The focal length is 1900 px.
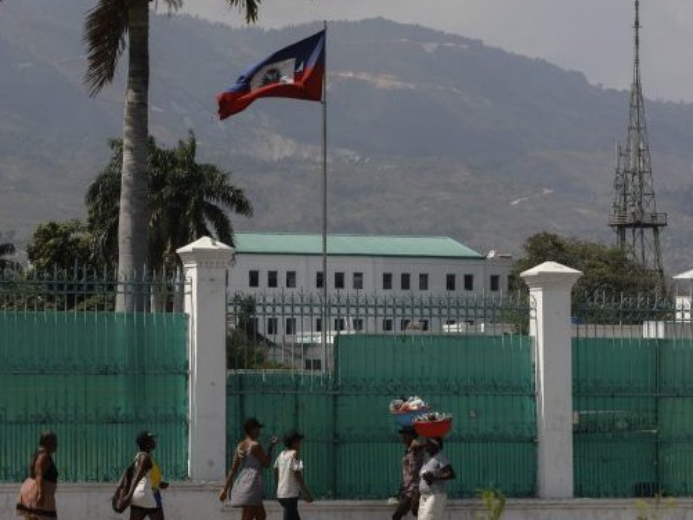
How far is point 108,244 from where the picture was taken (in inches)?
2367

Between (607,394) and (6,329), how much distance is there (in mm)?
6259

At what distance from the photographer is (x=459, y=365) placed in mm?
19682

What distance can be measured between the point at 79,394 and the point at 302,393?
88.4 inches

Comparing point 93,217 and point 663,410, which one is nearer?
point 663,410

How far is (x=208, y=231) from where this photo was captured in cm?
6274

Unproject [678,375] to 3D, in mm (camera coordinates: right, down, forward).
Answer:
(3503, 1219, 20165)

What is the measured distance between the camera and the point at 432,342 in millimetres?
19583

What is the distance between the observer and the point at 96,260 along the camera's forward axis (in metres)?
62.9

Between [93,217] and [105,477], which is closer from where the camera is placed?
[105,477]

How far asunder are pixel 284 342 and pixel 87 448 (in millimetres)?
2218

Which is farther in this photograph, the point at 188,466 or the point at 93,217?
the point at 93,217

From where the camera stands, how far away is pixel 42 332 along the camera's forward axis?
1873cm

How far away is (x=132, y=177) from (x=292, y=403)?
512 centimetres

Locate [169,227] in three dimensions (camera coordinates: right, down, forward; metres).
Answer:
(-5.82, -1.07, 62.49)

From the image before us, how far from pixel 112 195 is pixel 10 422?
45336 millimetres

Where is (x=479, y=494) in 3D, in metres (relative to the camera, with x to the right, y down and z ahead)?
(1.36, 2.39, 19.47)

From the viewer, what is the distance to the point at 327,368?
63.7 ft

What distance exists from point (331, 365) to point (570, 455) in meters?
2.66

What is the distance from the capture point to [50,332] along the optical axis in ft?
61.5

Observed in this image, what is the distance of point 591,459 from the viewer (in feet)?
65.7
